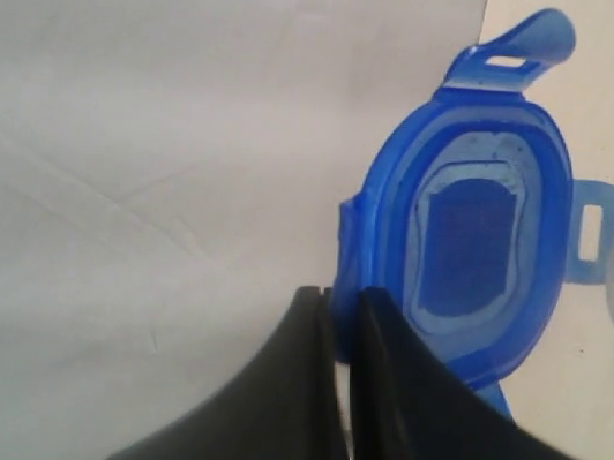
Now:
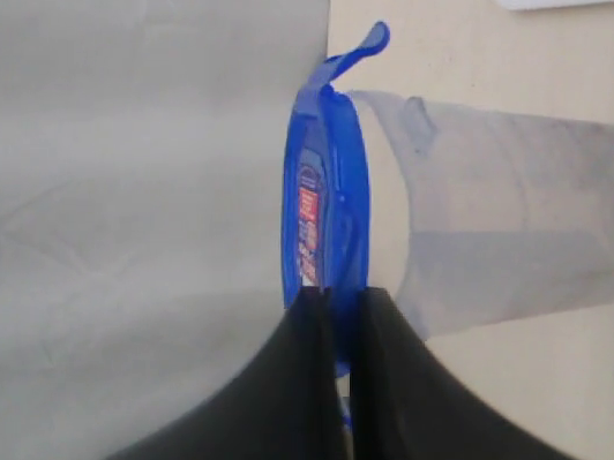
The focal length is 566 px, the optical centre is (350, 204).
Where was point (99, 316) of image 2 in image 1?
[207, 307]
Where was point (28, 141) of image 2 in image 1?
[167, 116]
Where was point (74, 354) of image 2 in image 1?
[176, 343]
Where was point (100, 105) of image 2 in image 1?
[243, 88]
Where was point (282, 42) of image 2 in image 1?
[430, 44]
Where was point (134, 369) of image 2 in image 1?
[231, 367]
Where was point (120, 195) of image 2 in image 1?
[246, 184]
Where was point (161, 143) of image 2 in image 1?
[294, 136]
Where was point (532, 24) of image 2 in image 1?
out of view
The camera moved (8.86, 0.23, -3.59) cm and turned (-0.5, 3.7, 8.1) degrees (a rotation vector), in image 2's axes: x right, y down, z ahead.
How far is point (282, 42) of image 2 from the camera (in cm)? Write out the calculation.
Match in image 1: (430, 44)
Lens distortion: small
With the camera's turn undone = (430, 44) rotated by (0.5, -3.7, -8.1) degrees = (370, 33)
Shift in x = 370 - 282 = 88 px
Pixels from centre = 370 - 350 = 20 px
Depth = (focal length * move right - pixels from centre * move ahead) / shift = (566 * 8.86 - 20 * (-3.59)) / 88 = (5014.76 - (-71.8)) / 88 = 5086.56 / 88 = 57.8 cm
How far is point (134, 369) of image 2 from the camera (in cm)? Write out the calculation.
Match in image 1: (231, 367)
Lens distortion: small
With the camera's turn undone = (231, 367) rotated by (0.5, -3.7, -8.1) degrees = (217, 382)
Shift in x = 217 - 134 = 83 px
Pixels from centre = 217 - 350 = -133 px
Depth = (focal length * move right - pixels from centre * move ahead) / shift = (566 * 8.86 - (-133) * (-3.59)) / 83 = (5014.76 - 477.47) / 83 = 4537.29 / 83 = 54.7 cm
